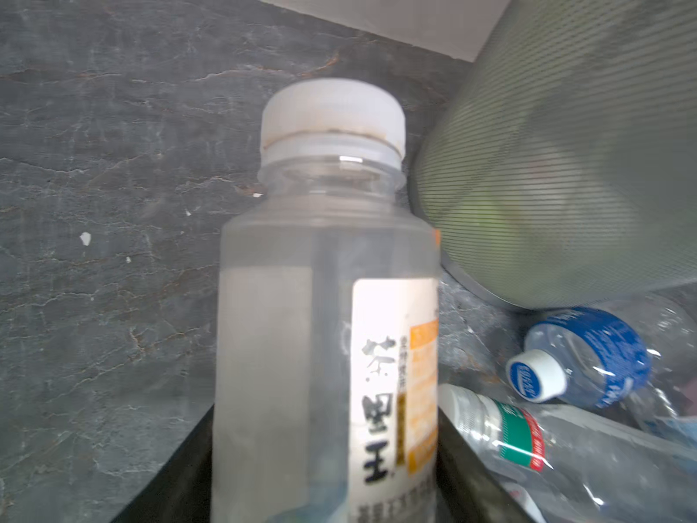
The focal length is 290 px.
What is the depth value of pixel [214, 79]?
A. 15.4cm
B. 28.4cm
B
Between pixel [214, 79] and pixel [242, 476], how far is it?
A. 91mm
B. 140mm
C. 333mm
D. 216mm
C
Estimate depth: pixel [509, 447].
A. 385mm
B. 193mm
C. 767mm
B
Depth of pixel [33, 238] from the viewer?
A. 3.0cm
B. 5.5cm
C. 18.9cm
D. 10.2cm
C
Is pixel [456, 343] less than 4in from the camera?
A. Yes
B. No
B
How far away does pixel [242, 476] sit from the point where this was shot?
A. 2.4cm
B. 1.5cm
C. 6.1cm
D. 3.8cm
C
